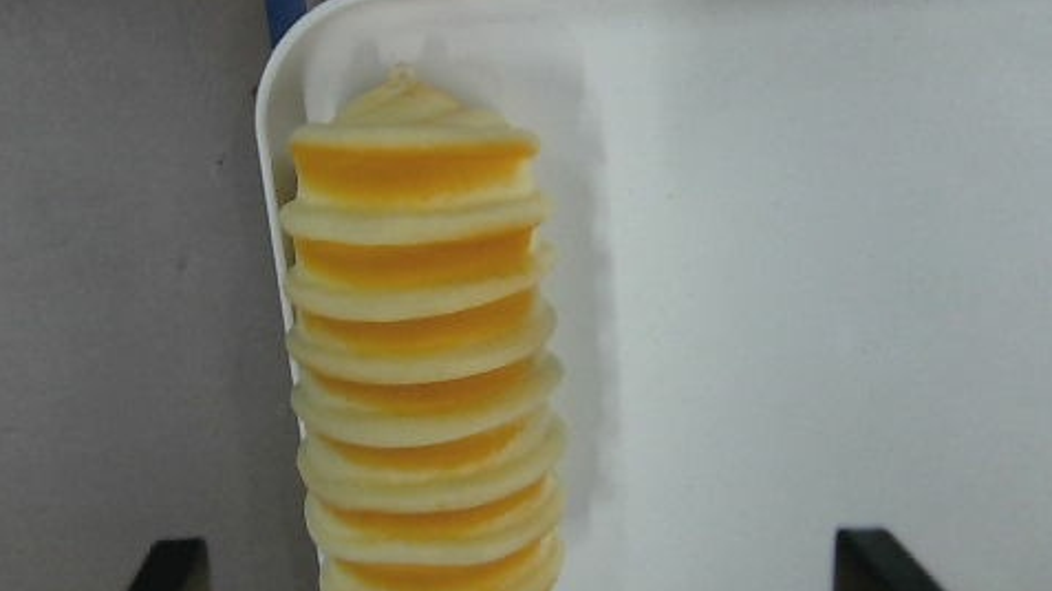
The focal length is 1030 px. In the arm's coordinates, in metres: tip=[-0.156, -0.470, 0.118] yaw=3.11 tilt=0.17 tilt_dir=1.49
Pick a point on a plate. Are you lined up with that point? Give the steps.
Plate: at (839, 175)
Where the gripper would land: (492, 342)
Gap right in the image ≈ 0.092 m
Gap up in the image ≈ 0.026 m
Image right, in the arm's axes = (cos(yaw), sin(yaw)) = (cos(3.11), sin(3.11)) = (-1.000, 0.032)
Image up, in the arm's axes = (-sin(yaw), cos(yaw)) = (-0.032, -1.000)
Move = gap right × image right + gap up × image up = 0.092 × (-1.000, 0.032) + 0.026 × (-0.032, -1.000) = (-0.093, -0.023) m
New position = tip + move = (-0.156, -0.470) + (-0.093, -0.023) = (-0.249, -0.493) m
Distance to move = √((-0.093)² + (-0.023)²) = 0.096 m
Lined up (within 0.02 m)? 0.096 ≥ 0.02, so no
